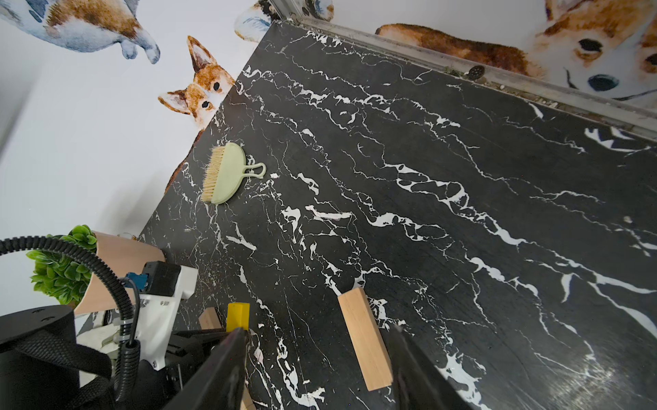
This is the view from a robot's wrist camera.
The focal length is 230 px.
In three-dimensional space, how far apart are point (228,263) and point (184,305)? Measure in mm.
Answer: 127 mm
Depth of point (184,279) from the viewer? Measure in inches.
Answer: 9.5 in
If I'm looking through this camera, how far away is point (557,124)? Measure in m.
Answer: 0.215 m
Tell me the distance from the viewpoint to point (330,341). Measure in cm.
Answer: 27.5 cm
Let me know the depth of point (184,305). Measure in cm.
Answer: 42.8 cm
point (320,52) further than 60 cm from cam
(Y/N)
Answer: N
